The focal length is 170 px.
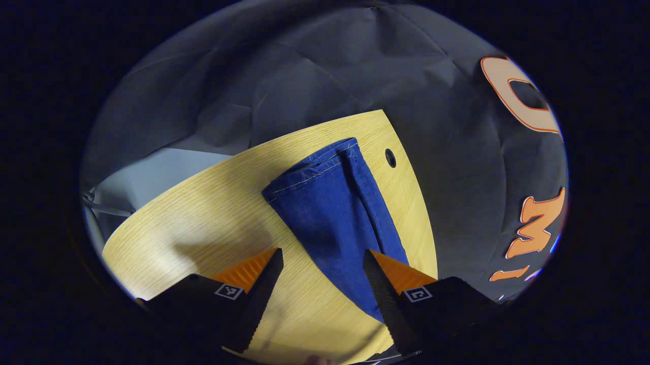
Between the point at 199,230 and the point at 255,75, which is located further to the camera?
the point at 255,75

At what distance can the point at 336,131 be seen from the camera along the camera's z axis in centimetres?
30.1

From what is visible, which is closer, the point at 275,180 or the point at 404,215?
the point at 275,180

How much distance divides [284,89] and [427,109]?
0.509 m

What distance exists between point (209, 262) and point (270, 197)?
108mm

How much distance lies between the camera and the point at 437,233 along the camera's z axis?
24.34 inches

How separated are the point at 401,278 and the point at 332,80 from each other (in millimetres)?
612

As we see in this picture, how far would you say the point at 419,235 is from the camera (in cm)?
49.5

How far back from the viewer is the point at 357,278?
235 mm

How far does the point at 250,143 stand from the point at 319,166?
68.6 centimetres

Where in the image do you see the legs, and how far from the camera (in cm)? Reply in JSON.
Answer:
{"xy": [337, 218], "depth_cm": 23.5}

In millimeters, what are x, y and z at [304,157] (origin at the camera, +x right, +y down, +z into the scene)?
(-28, -48, 231)

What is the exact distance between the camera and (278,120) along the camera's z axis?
631mm

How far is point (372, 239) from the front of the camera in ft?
0.900

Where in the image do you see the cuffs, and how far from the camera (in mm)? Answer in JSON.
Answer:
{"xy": [315, 165], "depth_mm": 230}

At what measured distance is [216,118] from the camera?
1.926 feet

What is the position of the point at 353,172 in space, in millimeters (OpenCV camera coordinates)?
(49, -29, 273)

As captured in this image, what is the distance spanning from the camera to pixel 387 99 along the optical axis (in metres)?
0.459

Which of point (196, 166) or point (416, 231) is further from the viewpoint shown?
point (196, 166)
